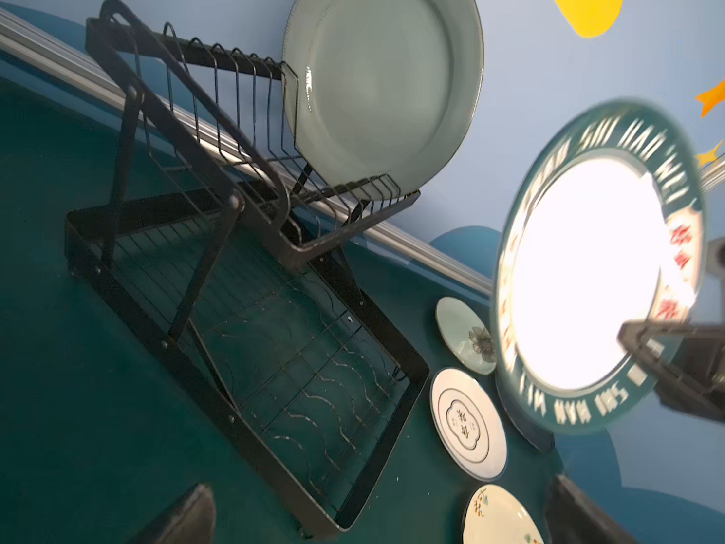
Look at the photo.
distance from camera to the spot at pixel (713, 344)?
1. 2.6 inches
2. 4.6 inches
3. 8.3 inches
3
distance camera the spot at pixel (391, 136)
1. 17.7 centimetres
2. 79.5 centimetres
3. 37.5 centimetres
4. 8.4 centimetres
3
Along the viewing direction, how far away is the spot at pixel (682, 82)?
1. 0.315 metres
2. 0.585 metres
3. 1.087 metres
2
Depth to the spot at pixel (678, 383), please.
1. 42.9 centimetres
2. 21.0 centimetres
2
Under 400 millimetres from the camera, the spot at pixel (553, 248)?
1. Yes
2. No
1
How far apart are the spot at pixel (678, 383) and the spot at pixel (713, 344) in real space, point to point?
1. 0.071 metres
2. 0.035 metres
2
